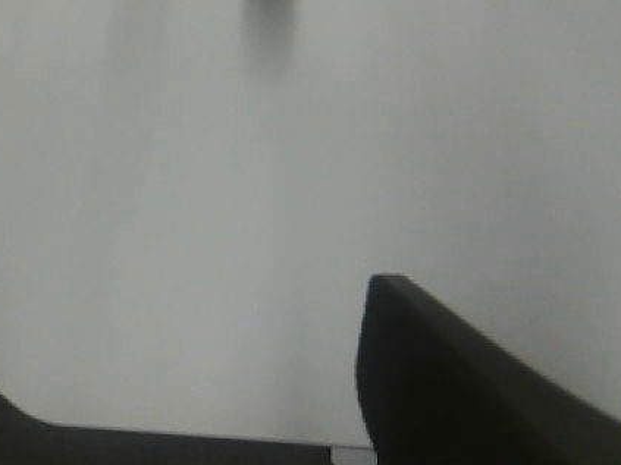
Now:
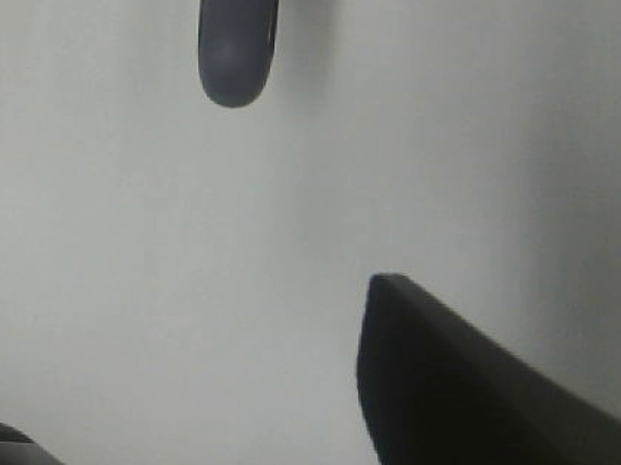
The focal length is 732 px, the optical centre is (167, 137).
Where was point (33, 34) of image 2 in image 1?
[33, 24]
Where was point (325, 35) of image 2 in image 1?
[286, 28]
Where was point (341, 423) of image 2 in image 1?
[313, 368]
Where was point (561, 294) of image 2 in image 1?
[519, 242]
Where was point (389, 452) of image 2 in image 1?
on the gripper
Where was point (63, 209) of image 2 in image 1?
[46, 163]
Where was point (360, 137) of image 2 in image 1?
[320, 106]
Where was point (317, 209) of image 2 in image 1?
[283, 165]
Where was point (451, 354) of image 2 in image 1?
on the gripper
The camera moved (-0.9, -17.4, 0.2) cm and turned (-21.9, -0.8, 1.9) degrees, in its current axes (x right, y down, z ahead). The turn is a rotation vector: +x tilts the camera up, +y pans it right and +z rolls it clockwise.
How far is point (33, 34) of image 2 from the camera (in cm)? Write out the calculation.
Match in image 1: (33, 24)
Lens distortion: small
Without the rotation = (33, 24) rotated by (21.9, 0.8, -1.9) degrees = (15, -291)
Parallax in y = -291 - 34 = -325 px
Pixels from centre = -291 - 137 = -428 px
Depth = (focal length × move down - pixels from centre × move ahead) / parallax = (732 × (-17.4) - (-428) × 0.2) / (-325) = (-12736.8 - (-85.6)) / (-325) = -12651.2 / (-325) = 38.9 cm
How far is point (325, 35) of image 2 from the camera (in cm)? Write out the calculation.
Match in image 1: (286, 28)
Lens distortion: small
Without the rotation = (286, 28) rotated by (21.9, 0.8, -1.9) degrees = (306, -298)
Parallax in y = -298 - 35 = -333 px
Pixels from centre = -298 - 137 = -435 px
Depth = (focal length × move down - pixels from centre × move ahead) / parallax = (732 × (-17.4) - (-435) × 0.2) / (-333) = (-12736.8 - (-87)) / (-333) = -12649.8 / (-333) = 38.0 cm
